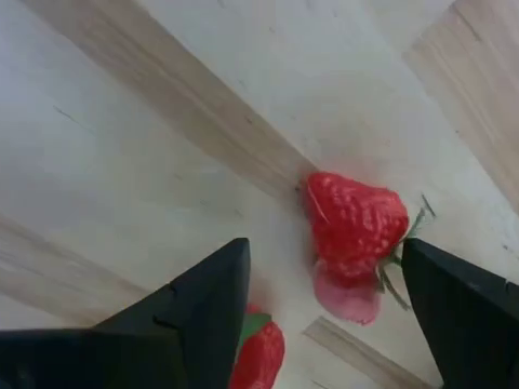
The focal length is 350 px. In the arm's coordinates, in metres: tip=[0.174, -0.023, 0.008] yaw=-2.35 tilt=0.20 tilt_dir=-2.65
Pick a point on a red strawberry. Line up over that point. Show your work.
Red strawberry: at (356, 222)
Going straight down, the gripper lands at: (337, 253)
Error right in the image ≈ 0.006 m
Error up in the image ≈ 0.011 m
Image right, in the arm's axes = (cos(yaw), sin(yaw)) = (cos(-2.35), sin(-2.35)) = (-0.703, -0.711)
Image up, in the arm's axes = (-sin(yaw), cos(yaw)) = (0.711, -0.703)
Move = error right · image right + error up · image up = 0.006 · (-0.703, -0.711) + 0.011 · (0.711, -0.703) = (0.004, -0.012) m
Goal = tip + move = (0.174, -0.023) + (0.004, -0.012) = (0.178, -0.035) m
Length of the move = √(0.004² + (-0.012)²) = 0.013 m
Lined up before moving (within 0.02 m)? 0.013 < 0.02, so yes
